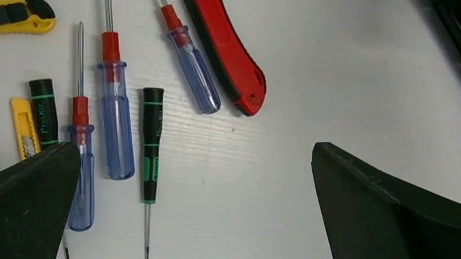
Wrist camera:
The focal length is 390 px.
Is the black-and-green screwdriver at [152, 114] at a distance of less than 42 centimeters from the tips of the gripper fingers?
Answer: yes
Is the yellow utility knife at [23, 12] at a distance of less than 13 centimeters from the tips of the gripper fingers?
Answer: no
